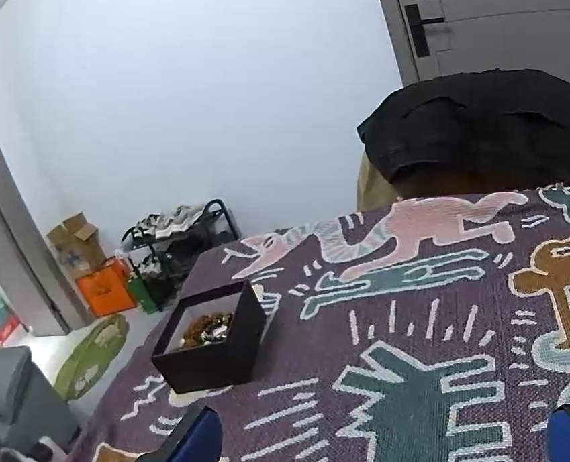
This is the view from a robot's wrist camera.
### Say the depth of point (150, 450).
Approximately 38.5 cm.

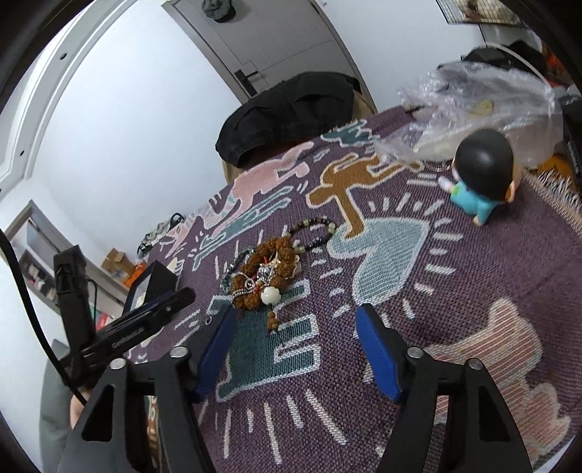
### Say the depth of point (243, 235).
Approximately 36.9 cm.

